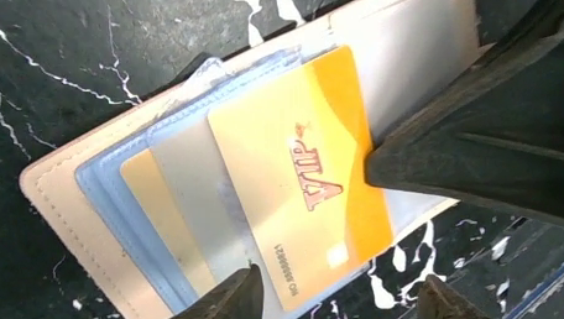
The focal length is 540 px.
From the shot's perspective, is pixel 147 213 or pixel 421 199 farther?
pixel 421 199

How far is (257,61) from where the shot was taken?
168 mm

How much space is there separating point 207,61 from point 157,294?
77 millimetres

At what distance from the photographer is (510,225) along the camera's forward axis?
0.270m

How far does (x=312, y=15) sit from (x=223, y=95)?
4.0 centimetres

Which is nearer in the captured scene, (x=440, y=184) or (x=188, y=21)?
(x=188, y=21)

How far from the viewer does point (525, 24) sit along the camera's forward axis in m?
0.168

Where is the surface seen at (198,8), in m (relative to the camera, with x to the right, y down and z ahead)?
(-0.023, -0.042, 0.159)

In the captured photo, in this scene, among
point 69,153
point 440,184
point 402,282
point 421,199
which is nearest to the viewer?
point 69,153

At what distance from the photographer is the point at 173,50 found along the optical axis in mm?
160

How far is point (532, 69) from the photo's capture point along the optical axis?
0.156m

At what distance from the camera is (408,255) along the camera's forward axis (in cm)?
23.9

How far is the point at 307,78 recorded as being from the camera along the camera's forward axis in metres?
0.174

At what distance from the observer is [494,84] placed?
160 mm

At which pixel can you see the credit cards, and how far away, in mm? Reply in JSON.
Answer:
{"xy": [306, 189], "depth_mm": 186}

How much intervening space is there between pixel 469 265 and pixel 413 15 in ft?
0.464

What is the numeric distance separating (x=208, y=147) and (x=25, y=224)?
5.5cm

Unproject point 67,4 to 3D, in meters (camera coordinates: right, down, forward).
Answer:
(-0.053, -0.038, 0.144)
